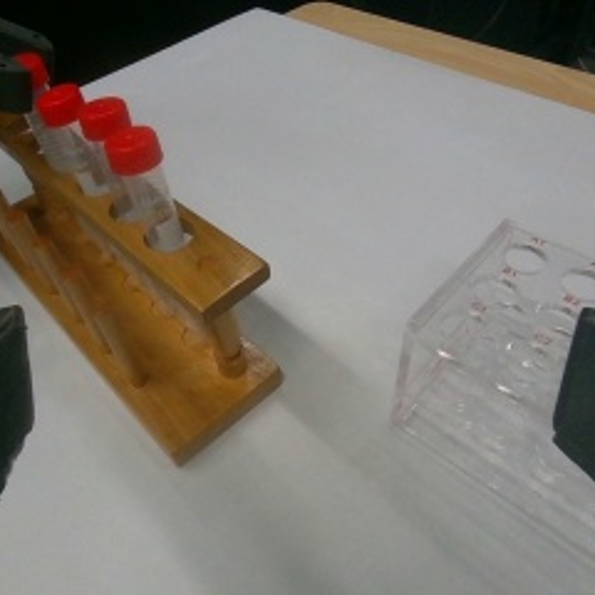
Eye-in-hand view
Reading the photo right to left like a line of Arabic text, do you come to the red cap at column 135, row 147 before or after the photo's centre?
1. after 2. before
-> 1
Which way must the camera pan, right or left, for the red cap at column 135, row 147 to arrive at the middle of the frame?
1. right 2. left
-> 2
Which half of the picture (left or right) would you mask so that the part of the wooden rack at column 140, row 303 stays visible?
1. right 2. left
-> 1
